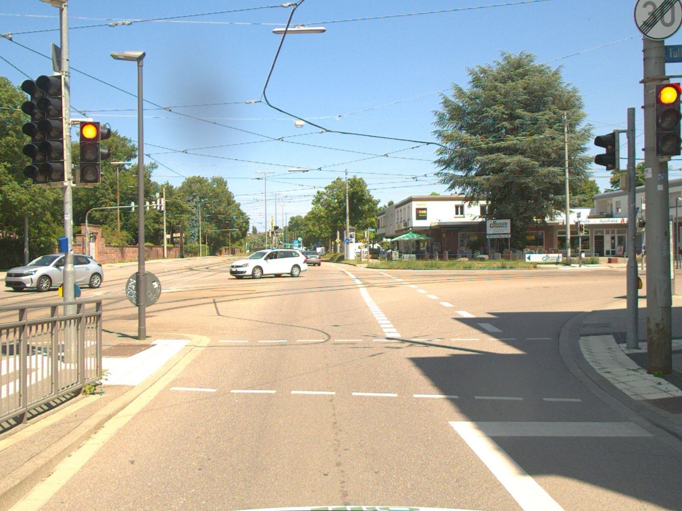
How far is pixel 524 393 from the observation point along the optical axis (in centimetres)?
763

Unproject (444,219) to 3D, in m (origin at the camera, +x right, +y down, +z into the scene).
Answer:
(11.57, -3.88, 77.19)

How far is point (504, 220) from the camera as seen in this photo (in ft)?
207

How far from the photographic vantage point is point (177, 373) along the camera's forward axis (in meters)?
8.79

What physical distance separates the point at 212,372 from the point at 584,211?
77.5 metres

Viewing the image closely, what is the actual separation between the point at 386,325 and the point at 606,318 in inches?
181

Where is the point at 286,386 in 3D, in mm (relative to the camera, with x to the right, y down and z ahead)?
(-622, 1433, 7858)

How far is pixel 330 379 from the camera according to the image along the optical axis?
8.38 metres

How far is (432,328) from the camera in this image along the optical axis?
1340 cm

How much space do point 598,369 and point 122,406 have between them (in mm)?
5892

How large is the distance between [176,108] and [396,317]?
9275 millimetres

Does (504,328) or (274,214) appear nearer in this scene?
(504,328)

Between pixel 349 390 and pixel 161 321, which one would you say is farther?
pixel 161 321

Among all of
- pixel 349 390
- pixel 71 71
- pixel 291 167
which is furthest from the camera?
pixel 291 167

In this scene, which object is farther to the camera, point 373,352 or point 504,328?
point 504,328

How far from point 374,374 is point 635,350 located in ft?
13.9

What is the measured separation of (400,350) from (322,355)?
1260 millimetres

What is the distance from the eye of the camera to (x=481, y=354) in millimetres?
10219

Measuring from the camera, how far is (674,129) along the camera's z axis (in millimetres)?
8099

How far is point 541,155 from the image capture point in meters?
60.5

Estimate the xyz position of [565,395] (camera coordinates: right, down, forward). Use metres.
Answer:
(2.45, 1.45, 7.54)

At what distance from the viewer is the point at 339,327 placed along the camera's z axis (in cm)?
1358

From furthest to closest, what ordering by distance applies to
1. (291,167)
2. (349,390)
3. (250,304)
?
(291,167), (250,304), (349,390)
